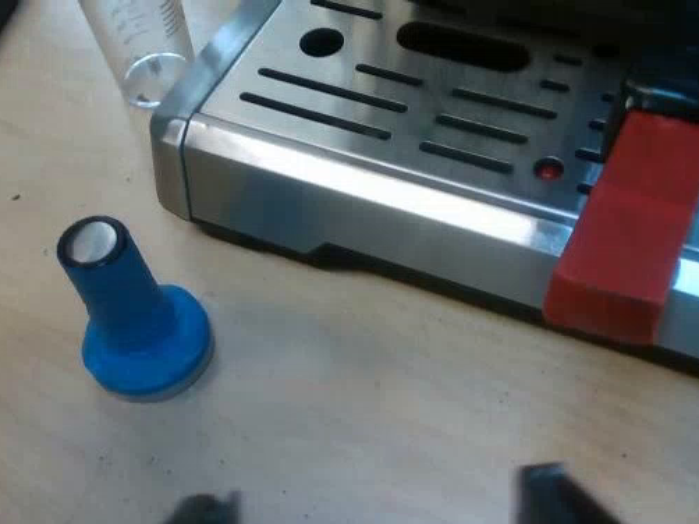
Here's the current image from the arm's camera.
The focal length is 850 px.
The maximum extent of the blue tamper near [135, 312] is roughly 7 centimetres.
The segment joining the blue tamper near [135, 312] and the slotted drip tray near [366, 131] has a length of 11 centimetres.
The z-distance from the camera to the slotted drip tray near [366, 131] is 33 centimetres.
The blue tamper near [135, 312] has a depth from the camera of 31 centimetres.
